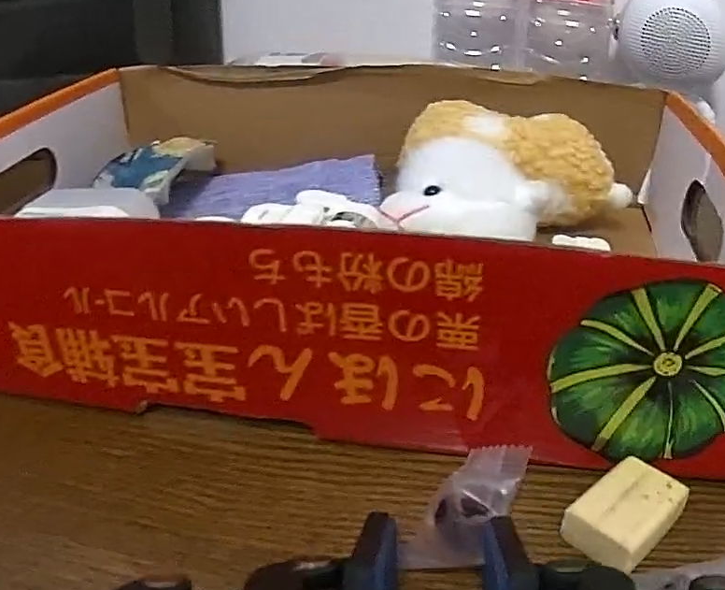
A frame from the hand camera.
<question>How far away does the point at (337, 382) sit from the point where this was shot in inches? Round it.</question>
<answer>approximately 7 inches</answer>
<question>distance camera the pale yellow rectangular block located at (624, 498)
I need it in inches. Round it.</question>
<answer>approximately 6 inches</answer>
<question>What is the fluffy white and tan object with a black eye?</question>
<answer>A plush toy animal</answer>
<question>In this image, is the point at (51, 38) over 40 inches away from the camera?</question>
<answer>no</answer>
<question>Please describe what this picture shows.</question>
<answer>A red cardboard box with upside-down Japanese lettering holds a plush animal and other items, while a clear plastic packet and a pale yellow block lie in front of it near a gripper.</answer>
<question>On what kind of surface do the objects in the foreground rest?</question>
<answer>They rest on a brown surface with a wood grain.</answer>
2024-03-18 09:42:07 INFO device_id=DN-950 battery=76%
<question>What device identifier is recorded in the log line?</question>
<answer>DN-950</answer>
